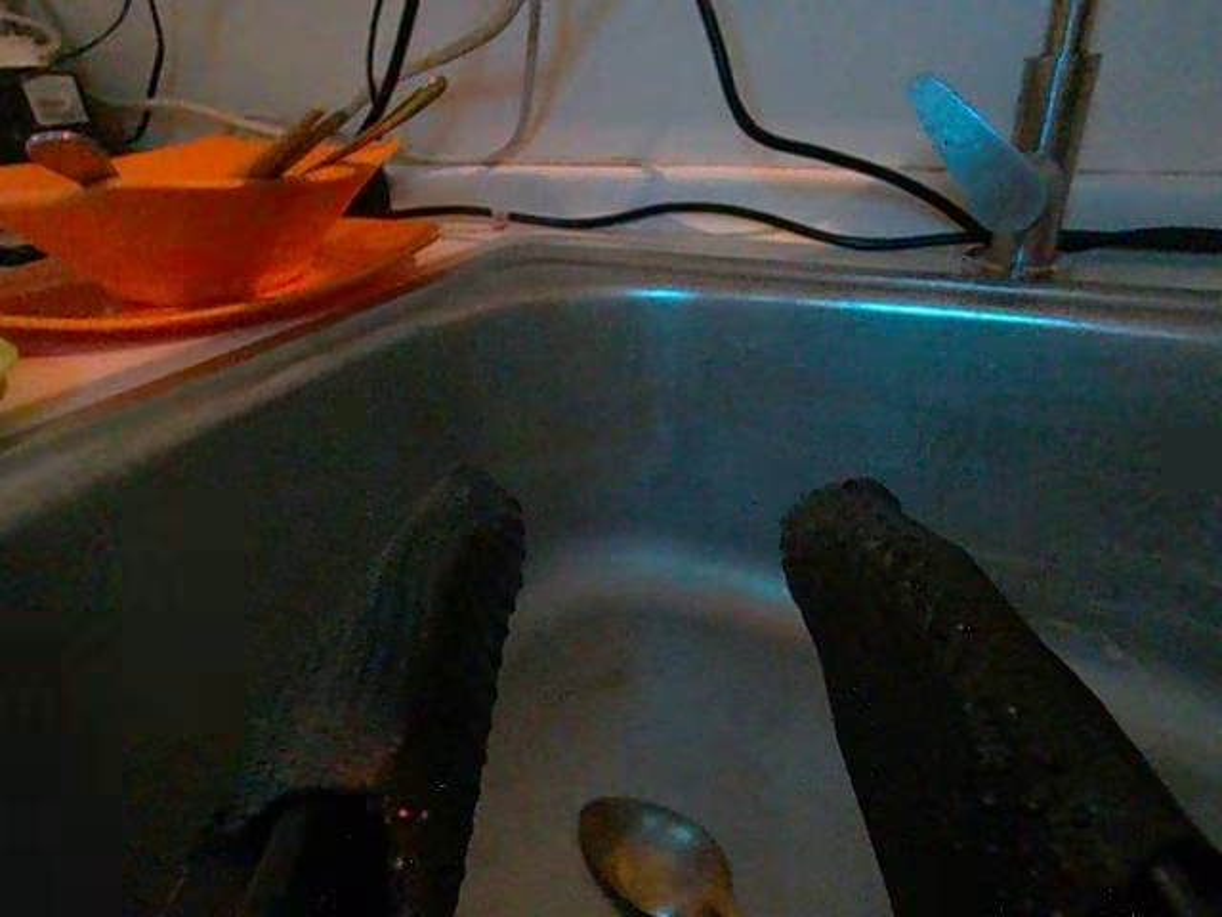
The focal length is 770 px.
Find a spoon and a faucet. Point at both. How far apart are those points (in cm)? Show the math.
Spoon: pixel (659, 858), depth: about 29.1 cm
Faucet: pixel (1032, 134), depth: about 31.3 cm
Offset in the image plane: about 32.4 cm
Depth offset = 31.3 - 29.1 = 2.2 cm
Distance = sqrt(offset in the image plane^2 + depth offset^2) = sqrt(32.4^2 + 2.2^2) = 32.5 cm
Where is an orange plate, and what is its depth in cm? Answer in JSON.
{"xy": [363, 260], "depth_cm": 37.2}
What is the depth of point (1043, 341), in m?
0.30
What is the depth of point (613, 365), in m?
0.37
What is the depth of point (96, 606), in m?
0.22
